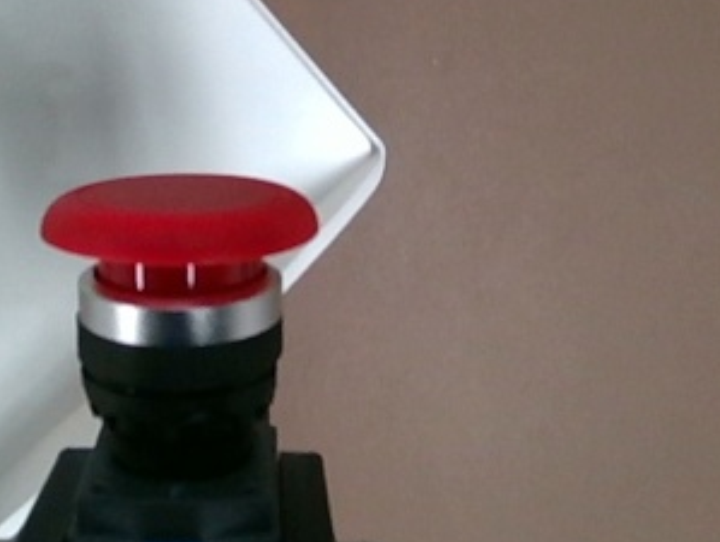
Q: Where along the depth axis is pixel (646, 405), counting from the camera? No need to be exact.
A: ~50 centimeters
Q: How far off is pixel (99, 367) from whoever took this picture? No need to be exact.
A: ~12 centimeters
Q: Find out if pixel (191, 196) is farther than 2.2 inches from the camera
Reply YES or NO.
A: YES
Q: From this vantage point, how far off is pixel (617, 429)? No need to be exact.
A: ~50 centimeters
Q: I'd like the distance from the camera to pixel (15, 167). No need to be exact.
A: ~30 centimeters
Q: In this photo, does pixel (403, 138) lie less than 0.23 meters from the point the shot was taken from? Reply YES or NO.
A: NO
